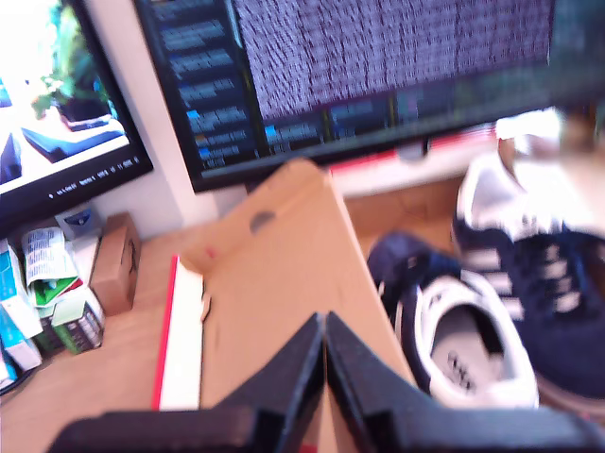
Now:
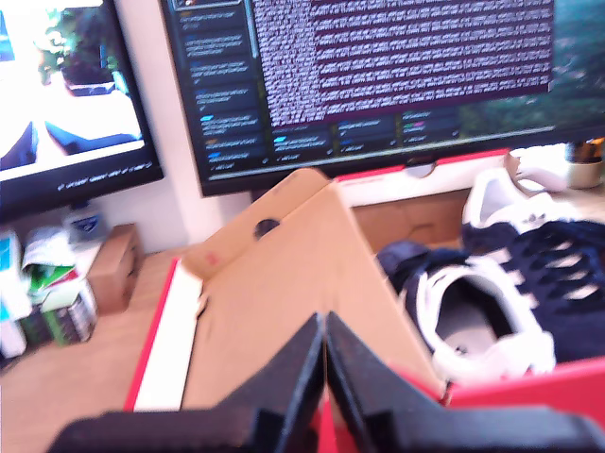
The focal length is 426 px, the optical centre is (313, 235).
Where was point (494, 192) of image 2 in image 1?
[488, 184]
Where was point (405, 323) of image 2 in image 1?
[404, 369]
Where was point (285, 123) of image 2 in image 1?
[275, 113]
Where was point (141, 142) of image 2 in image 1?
[126, 139]
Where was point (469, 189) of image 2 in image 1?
[462, 176]
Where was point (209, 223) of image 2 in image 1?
[202, 205]
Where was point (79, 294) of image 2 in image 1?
[86, 304]
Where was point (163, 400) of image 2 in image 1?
hidden
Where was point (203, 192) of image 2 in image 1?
[195, 188]
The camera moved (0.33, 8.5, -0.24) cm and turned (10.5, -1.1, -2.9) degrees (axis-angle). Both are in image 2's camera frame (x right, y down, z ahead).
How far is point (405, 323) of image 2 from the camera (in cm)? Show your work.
Match in image 1: (404, 369)
Lens distortion: small
Without the rotation = (404, 369) rotated by (-10.5, 1.1, 2.9) degrees = (411, 467)
Disparity in y = 467 - 323 = 144 px
Pixels from centre = 467 - 235 = 232 px
Depth = (focal length × move down - pixels from centre × move ahead) / disparity = (426 × 8.5 - 232 × (-0.24)) / 144 = (3621 - (-55.68)) / 144 = 3676.68 / 144 = 25.5 cm
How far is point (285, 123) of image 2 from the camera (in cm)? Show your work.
Match in image 1: (275, 113)
Lens distortion: small
Without the rotation = (275, 113) rotated by (-10.5, 1.1, 2.9) degrees = (288, 193)
Disparity in y = 193 - 123 = 70 px
Pixels from centre = 193 - 235 = -42 px
Depth = (focal length × move down - pixels from centre × move ahead) / disparity = (426 × 8.5 - (-42) × (-0.24)) / 70 = (3621 - 10.08) / 70 = 3610.92 / 70 = 51.6 cm
